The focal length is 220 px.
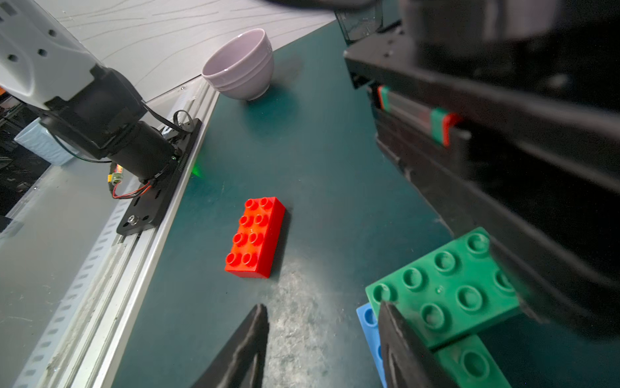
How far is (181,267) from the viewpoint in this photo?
0.235 m

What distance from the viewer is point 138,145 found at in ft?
0.958

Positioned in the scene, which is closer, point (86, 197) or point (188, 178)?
point (188, 178)

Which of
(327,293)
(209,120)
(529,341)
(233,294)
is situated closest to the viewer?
(529,341)

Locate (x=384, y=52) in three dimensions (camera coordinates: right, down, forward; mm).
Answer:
(24, -43, 72)

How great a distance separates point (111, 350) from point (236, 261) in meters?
0.152

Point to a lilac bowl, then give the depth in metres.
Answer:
(240, 64), 0.318 metres

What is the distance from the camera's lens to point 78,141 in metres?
0.236

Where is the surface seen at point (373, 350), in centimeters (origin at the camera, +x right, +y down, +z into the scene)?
(3.3, 7.5, 11.4)

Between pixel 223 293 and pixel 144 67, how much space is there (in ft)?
2.069

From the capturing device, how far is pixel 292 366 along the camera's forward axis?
14.9 cm

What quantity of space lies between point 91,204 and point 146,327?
0.318 meters

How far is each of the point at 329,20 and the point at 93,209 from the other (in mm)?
553

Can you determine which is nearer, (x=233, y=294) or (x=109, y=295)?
(x=233, y=294)

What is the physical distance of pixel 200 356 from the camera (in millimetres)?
176

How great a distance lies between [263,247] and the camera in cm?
18.7

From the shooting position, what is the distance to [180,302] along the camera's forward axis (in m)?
0.210

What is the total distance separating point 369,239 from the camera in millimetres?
175
